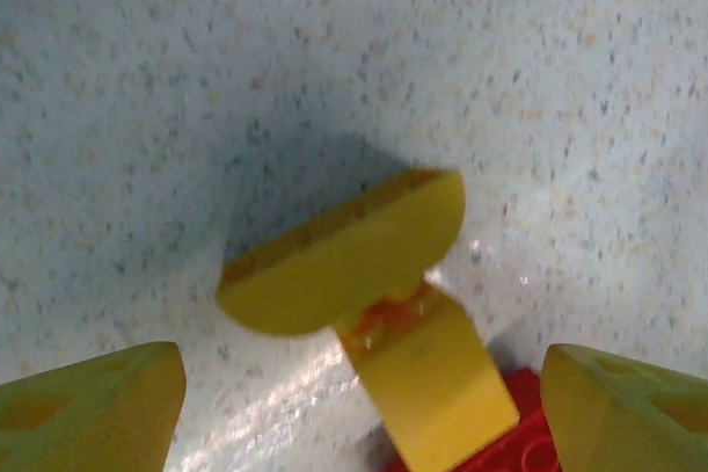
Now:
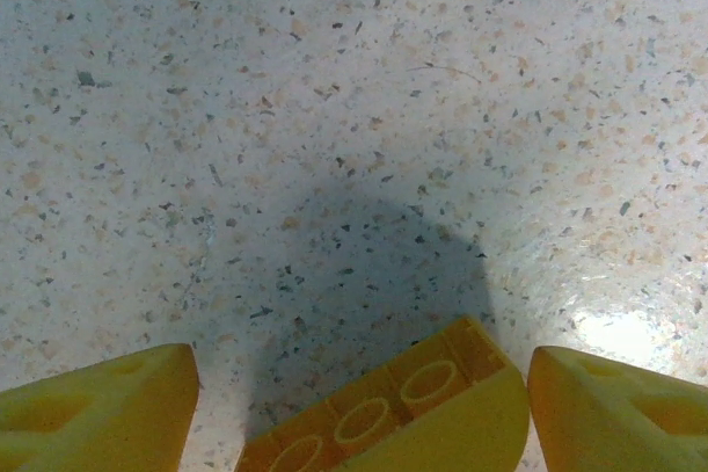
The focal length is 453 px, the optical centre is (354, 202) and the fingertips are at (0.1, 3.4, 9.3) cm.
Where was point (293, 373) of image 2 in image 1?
[263, 214]
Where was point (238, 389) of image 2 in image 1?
[215, 230]
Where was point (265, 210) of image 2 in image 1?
[234, 71]
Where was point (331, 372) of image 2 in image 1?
[296, 211]
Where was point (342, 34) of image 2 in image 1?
out of view
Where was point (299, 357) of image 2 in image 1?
[268, 200]
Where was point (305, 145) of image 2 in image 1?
[267, 16]
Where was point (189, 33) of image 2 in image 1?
out of view
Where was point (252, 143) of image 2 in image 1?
[220, 13]
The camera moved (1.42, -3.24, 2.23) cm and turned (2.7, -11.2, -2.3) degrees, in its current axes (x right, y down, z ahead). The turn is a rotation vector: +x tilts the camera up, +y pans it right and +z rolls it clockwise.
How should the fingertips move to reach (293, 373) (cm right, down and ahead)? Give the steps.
Match in image 1: (263, 214)
Lens distortion: small
With the camera's turn undone = (263, 214) rotated by (-2.7, 11.2, 2.3) degrees = (352, 233)
Shift in y = 233 − 373 = -140 px
Pixels from centre = 233 − 202 = 31 px
Depth = (focal length × move down − pixels from centre × move ahead) / shift = (453 × (-3.24) − 31 × 2.23) / (-140) = (-1467.72 − 69.13) / (-140) = -1536.85 / (-140) = 11.0 cm
Right of the camera = (x − centre x) × depth / focal length = (293 − 354) × 11.0 / 453 = -1.5 cm
Down from the camera = (y − centre y) × depth / focal length = (373 − 202) × 11.0 / 453 = 4.2 cm
From the fingertips = (right, down, depth) − fingertips = (-1.5, 4.2, 11.0) − (0.1, 3.4, 9.3) = (-1.6, 0.8, 1.7) cm
Between the fingers? maybe
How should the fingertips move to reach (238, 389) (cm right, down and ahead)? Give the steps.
Match in image 1: (215, 230)
Lens distortion: small
With the camera's turn undone = (215, 230) rotated by (-2.7, 11.2, 2.3) degrees = (306, 246)
Shift in y = 246 − 389 = -143 px
Pixels from centre = 246 − 202 = 44 px
Depth = (focal length × move down − pixels from centre × move ahead) / shift = (453 × (-3.24) − 44 × 2.23) / (-143) = (-1467.72 − 98.12) / (-143) = -1565.84 / (-143) = 10.9 cm
Right of the camera = (x − centre x) × depth / focal length = (238 − 354) × 10.9 / 453 = -2.8 cm
Down from the camera = (y − centre y) × depth / focal length = (389 − 202) × 10.9 / 453 = 4.5 cm
From the fingertips = (right, down, depth) − fingertips = (-2.8, 4.5, 10.9) − (0.1, 3.4, 9.3) = (-2.9, 1.1, 1.6) cm
Between the fingers? maybe
